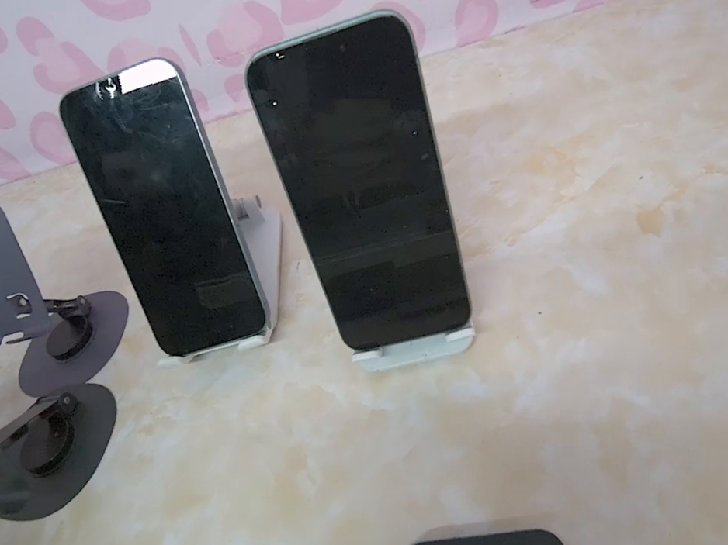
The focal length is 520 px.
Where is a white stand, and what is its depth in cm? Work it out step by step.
Location: (447, 343)
Edges: (360, 364), (474, 336)
Size in the image = √((474 − 360)² + (364 − 336)²) = 117 px
Actual size ≈ 6.3 cm
Depth = focal length × actual size / size in the image = 520 × 6.3 / 117 = 28.0 cm
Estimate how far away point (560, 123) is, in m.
0.374
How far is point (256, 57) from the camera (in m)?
0.209
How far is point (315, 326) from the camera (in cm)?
32.5
